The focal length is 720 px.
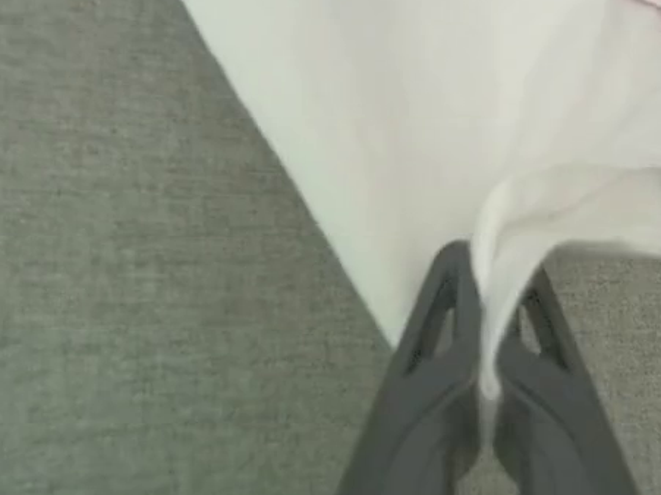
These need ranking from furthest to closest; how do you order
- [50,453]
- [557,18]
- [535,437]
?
[557,18]
[50,453]
[535,437]

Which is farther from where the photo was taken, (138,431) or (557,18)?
(557,18)

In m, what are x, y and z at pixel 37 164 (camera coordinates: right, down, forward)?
(-0.048, -0.014, 0.134)

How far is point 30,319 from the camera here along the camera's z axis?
5.08 inches

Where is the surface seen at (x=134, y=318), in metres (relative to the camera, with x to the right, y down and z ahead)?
(-0.031, 0.011, 0.133)

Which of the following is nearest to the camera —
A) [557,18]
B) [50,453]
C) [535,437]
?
[535,437]

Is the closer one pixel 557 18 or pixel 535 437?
pixel 535 437

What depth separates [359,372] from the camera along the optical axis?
0.470ft

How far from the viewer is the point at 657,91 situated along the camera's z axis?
0.158 metres

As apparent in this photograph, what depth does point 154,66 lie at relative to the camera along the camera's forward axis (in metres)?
0.144

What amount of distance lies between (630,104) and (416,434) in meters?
0.111

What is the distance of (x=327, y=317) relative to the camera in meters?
0.143

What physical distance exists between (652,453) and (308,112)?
0.109 meters

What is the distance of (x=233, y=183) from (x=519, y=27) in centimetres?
7.1

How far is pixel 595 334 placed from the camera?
0.529 feet

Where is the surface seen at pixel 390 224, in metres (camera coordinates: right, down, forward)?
(0.010, -0.004, 0.127)

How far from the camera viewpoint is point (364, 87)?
136 millimetres

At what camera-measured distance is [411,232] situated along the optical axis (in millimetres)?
127

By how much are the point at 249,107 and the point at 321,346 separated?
4.6 centimetres

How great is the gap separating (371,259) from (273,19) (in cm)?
4.9

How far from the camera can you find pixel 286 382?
0.456 ft

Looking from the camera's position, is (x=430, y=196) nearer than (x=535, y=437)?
No
